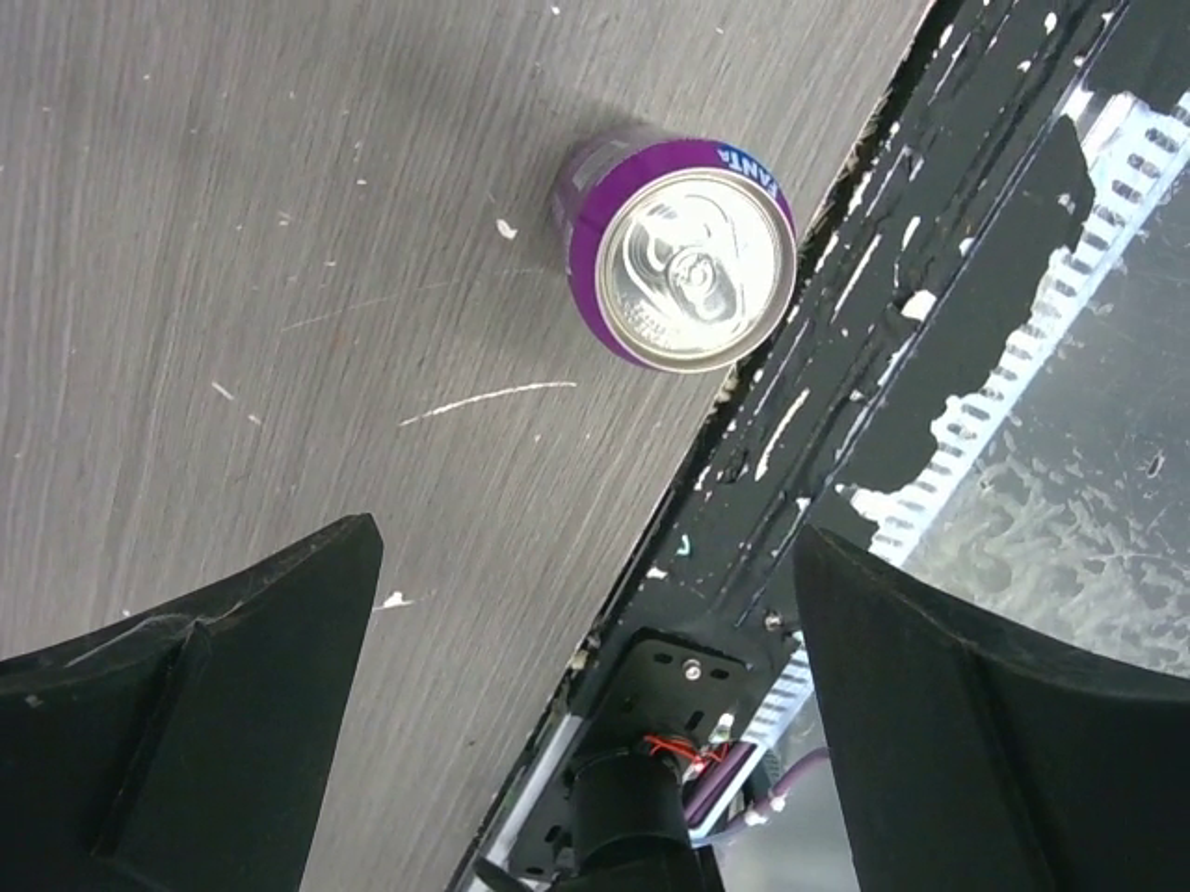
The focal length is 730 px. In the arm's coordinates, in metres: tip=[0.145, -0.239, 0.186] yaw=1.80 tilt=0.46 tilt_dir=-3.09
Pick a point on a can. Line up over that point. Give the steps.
Can: at (675, 223)
Spot straight below the gripper: (552, 316)
Error right in the image ≈ 0.028 m
Error up in the image ≈ 0.053 m
Image right, in the arm's axes = (cos(yaw), sin(yaw)) = (cos(1.80), sin(1.80)) = (-0.227, 0.974)
Image up, in the arm's axes = (-sin(yaw), cos(yaw)) = (-0.974, -0.227)
Move = error right * image right + error up * image up = 0.028 * (-0.227, 0.974) + 0.053 * (-0.974, -0.227) = (-0.058, 0.015) m
New position = tip + move = (0.145, -0.239) + (-0.058, 0.015) = (0.087, -0.224) m
Length of the move = sqrt((-0.058)^2 + 0.015^2) = 0.060 m
Lined up to begin with (within 0.02 m)? 0.060 >= 0.02, so no
